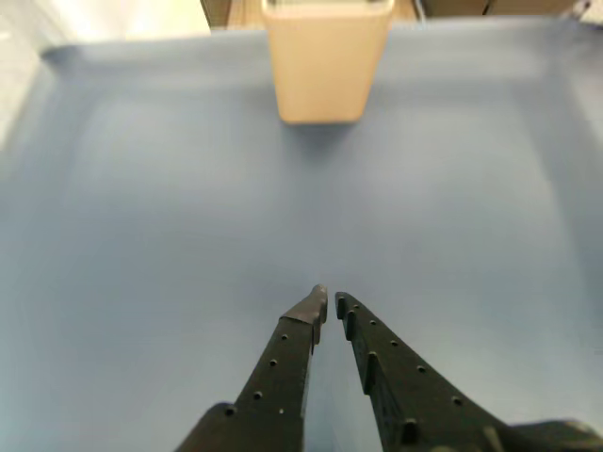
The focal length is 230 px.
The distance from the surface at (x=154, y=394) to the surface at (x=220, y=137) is 25.3 cm.
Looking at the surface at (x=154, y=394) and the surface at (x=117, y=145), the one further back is the surface at (x=117, y=145).
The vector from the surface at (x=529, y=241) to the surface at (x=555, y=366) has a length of 10.3 cm.
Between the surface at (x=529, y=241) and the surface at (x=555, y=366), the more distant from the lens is the surface at (x=529, y=241).
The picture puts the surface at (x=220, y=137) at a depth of 26.5 cm.
